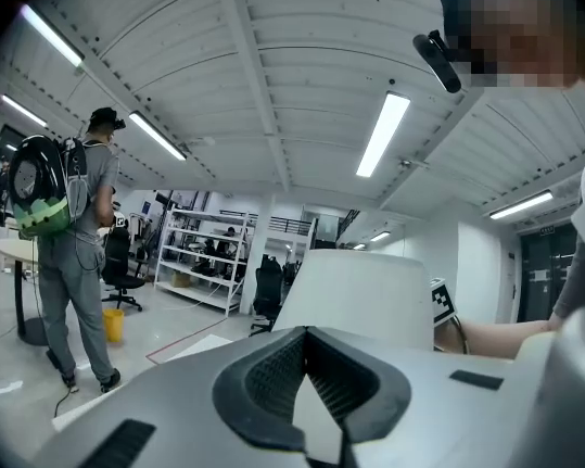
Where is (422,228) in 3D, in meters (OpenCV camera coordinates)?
(3.032, -0.179, 3.185)

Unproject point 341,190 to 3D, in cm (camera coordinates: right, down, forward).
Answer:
(104.7, -95.4, 341.7)

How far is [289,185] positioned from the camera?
11.314ft

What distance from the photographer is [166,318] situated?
1945 mm

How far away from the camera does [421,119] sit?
1.345m

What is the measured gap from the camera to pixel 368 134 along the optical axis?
6.056ft

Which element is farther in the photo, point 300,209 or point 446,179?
point 300,209

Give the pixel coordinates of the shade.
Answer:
(372,298)

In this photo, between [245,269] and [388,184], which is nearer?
[388,184]

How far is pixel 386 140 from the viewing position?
1.402 metres

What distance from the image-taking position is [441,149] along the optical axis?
1.408m

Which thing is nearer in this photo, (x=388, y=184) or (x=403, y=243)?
(x=388, y=184)

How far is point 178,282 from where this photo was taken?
312.3cm

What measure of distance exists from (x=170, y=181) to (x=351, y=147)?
486.9 cm

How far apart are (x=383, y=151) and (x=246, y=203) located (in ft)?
16.120

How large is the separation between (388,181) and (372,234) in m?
2.458

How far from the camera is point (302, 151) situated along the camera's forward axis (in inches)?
99.76

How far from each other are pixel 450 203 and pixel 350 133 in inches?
96.30
